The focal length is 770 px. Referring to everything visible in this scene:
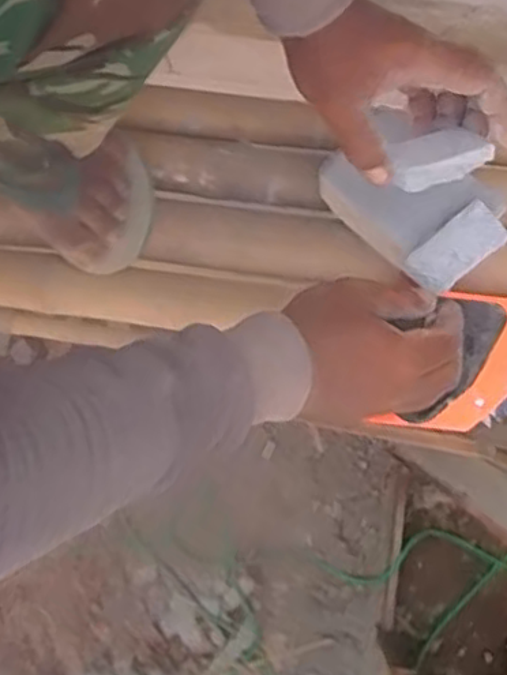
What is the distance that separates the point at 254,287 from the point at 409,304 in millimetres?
195

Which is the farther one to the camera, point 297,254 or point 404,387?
point 297,254

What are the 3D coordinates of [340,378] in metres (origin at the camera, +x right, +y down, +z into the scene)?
(0.056, 0.024, 0.525)

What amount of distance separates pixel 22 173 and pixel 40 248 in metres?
0.095

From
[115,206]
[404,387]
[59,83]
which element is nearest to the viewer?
[59,83]

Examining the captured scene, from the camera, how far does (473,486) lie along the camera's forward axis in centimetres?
266.4

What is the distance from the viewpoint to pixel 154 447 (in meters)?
0.432

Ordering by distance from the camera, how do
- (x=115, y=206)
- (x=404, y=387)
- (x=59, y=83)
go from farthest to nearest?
1. (x=115, y=206)
2. (x=404, y=387)
3. (x=59, y=83)

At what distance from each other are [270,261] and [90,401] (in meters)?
0.298

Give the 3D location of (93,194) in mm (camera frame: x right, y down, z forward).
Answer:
(-139, -123, 654)

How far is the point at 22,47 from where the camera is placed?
0.304 metres

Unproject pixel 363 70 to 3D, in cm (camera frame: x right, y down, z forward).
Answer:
(7.0, -16.9, 47.2)

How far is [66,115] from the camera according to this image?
52.9 centimetres

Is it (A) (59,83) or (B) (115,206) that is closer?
(A) (59,83)

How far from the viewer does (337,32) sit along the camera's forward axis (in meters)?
0.471

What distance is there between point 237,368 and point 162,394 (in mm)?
48

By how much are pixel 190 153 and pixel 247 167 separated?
54mm

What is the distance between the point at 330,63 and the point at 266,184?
224mm

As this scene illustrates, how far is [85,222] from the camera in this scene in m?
0.659

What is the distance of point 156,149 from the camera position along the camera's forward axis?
2.274ft

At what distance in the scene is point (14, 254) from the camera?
0.713 metres

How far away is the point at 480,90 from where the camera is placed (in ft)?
1.588
